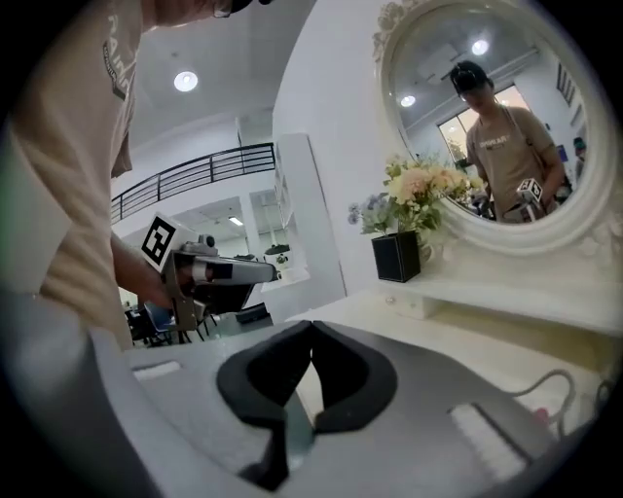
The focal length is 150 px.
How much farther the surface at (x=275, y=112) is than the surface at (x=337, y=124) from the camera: 5.1 feet.
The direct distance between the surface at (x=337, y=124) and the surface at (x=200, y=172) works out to 12.7 feet.
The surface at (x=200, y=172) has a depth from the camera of 9.5 feet.
